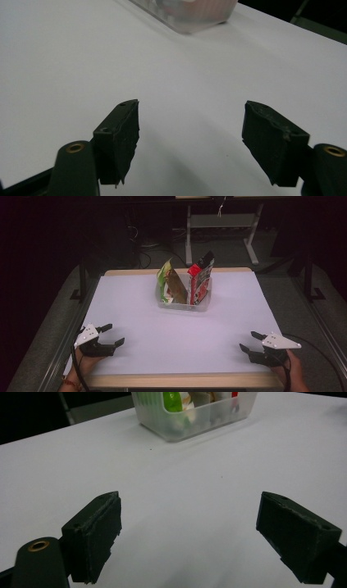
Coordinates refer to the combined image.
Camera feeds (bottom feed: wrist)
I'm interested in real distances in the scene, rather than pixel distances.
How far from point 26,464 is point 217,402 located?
12.42 inches

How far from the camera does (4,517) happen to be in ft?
0.63

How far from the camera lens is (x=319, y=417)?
37.4 centimetres

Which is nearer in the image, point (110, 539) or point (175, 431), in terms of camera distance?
point (110, 539)

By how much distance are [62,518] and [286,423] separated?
41.9 cm

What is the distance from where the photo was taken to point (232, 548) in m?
0.16

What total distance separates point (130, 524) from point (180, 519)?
0.05 metres

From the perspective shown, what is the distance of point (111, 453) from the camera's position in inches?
11.13

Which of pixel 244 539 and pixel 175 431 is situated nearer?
pixel 244 539

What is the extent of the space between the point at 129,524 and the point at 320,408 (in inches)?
20.03

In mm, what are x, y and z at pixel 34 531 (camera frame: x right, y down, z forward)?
(-138, 42, 175)

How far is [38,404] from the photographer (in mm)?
1085

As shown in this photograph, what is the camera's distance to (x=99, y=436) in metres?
0.33

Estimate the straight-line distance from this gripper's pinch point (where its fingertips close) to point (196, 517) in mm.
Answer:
74

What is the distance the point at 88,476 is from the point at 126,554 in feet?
0.45

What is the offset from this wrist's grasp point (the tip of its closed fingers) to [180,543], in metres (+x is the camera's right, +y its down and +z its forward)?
(-0.003, 0.041, 0.048)

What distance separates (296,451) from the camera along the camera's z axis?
0.907 ft

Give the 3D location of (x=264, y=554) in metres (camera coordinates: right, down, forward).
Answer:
(0.077, 0.056, 0.151)

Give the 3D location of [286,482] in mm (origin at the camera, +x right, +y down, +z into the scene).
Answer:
(141, -10, 221)

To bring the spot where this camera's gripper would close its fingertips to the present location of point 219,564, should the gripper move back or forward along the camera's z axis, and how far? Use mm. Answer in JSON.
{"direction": "forward", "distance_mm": 33}

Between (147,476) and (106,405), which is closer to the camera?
(147,476)

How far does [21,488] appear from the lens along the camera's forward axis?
0.741 feet

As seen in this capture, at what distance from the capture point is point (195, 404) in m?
0.31

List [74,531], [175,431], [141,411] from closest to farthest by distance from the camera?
1. [74,531]
2. [175,431]
3. [141,411]

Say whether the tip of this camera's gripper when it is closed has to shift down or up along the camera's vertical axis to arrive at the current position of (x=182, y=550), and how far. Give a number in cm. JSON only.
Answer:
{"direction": "down", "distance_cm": 4.6}

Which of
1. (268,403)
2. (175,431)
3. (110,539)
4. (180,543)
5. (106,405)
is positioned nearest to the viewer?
(110,539)

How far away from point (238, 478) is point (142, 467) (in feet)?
0.43
